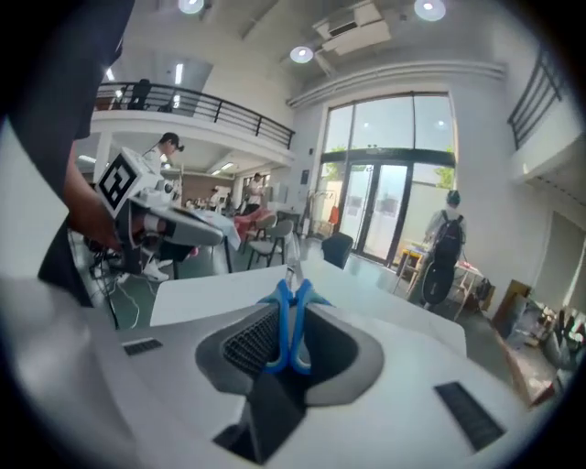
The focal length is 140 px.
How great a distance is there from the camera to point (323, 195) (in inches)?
159.05

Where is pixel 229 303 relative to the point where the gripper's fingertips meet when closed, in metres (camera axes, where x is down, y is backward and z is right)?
(0.142, -0.243, -0.181)

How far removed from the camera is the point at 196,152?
367.4cm

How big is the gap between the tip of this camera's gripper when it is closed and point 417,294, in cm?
221.0

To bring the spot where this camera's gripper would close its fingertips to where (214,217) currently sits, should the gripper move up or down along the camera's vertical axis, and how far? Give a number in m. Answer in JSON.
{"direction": "up", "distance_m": 0.290}

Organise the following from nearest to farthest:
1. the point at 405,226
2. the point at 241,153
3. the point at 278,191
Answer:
the point at 405,226 → the point at 241,153 → the point at 278,191

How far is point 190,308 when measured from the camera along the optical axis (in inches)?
11.51

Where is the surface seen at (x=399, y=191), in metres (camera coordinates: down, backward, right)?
(-0.999, -2.635, 2.387)

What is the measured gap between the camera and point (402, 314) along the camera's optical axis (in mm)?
370

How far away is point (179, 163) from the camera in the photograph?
13.181 ft

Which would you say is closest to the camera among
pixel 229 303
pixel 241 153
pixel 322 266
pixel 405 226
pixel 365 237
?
pixel 229 303

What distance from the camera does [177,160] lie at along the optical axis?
12.468ft

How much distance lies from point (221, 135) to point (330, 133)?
327.1 centimetres

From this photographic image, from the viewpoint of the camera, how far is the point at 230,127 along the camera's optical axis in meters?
2.94

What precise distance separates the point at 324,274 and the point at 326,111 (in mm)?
5315

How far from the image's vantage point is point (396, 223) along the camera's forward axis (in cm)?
273.4

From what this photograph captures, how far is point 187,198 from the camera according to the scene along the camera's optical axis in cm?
469.4

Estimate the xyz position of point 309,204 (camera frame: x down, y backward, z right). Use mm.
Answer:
(-958, -4198, 458)

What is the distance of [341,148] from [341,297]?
4.32 m

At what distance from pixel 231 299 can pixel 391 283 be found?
9.154 ft

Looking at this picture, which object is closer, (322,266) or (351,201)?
(322,266)

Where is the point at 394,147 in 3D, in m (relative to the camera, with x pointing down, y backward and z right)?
(-2.116, -2.537, 2.362)

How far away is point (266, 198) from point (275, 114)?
3.06 metres

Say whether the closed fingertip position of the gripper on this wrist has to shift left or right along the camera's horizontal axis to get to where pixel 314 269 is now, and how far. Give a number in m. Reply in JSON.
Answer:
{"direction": "right", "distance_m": 0.099}

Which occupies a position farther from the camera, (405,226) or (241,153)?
(241,153)

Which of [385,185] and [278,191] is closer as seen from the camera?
[385,185]

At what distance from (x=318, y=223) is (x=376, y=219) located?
1765 millimetres
